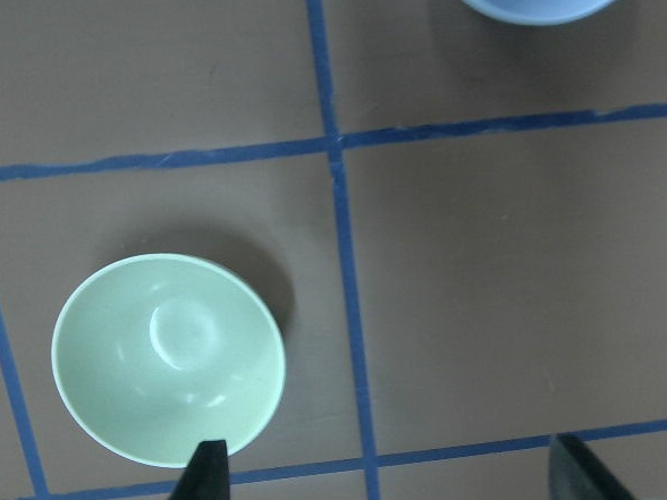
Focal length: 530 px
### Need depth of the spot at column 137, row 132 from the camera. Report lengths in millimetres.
The camera is 341 millimetres from the spot at column 137, row 132.

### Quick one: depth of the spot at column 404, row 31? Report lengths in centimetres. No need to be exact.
About 34 centimetres.

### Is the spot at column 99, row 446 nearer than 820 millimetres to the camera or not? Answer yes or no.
Yes.

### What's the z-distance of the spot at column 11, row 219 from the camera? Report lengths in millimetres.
Close to 348 millimetres.

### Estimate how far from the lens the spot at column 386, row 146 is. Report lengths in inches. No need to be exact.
14 inches or so.

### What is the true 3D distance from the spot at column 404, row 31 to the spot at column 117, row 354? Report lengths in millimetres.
About 281 millimetres apart.

